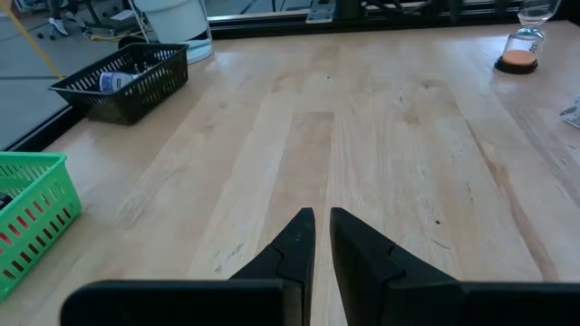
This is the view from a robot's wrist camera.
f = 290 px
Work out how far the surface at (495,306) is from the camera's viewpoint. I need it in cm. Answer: It's roughly 3.5 centimetres from the lens.
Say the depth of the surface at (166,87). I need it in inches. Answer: Looks like 16.3 inches.
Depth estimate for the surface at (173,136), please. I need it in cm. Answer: I'd estimate 34.7 centimetres.
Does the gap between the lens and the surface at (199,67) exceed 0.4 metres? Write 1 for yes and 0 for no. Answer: 1
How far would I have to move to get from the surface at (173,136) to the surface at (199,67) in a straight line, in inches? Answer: Close to 7.9 inches.
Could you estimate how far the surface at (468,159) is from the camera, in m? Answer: Its depth is about 0.265 metres.
